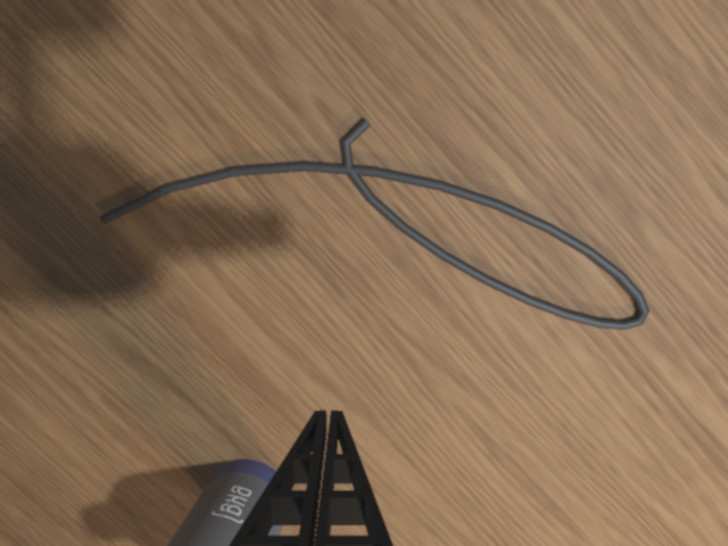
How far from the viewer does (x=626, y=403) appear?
0.31 metres

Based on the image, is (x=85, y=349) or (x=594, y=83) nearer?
(x=594, y=83)

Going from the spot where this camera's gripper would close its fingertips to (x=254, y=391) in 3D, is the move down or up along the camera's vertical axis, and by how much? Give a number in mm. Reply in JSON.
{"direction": "down", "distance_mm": 47}

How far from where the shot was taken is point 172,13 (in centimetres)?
28.6

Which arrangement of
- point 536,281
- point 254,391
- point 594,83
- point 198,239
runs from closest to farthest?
point 594,83 → point 536,281 → point 198,239 → point 254,391

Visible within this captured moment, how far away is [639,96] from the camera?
0.858 feet

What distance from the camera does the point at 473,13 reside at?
263 millimetres

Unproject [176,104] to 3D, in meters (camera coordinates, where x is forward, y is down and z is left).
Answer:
(0.300, -0.105, 0.116)

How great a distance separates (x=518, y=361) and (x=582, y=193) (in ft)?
0.36

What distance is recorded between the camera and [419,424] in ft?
1.10

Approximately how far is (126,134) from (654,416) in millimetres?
383

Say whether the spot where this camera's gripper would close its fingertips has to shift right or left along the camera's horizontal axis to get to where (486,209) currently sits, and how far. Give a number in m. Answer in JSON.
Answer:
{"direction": "right", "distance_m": 0.082}

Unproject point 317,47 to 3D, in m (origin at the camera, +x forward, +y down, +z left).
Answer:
(0.279, -0.130, 0.027)

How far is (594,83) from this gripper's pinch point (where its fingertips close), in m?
0.24

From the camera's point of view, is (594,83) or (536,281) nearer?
(594,83)

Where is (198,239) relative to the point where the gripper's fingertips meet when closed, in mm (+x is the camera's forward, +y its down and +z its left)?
(197, -61, 101)

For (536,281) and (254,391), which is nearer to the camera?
(536,281)

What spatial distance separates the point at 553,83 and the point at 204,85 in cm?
20.4

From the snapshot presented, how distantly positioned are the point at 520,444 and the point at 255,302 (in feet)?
0.67

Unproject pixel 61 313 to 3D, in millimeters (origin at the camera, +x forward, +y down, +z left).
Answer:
(355, 30, 221)

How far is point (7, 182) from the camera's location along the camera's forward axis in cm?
33.2

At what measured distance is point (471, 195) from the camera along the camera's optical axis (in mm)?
283

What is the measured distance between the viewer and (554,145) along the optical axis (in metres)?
0.28

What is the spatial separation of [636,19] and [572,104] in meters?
0.05

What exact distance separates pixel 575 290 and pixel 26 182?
0.37 m

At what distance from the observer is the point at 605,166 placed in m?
0.27

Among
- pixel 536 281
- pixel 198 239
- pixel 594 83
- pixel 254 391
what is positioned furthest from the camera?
pixel 254 391
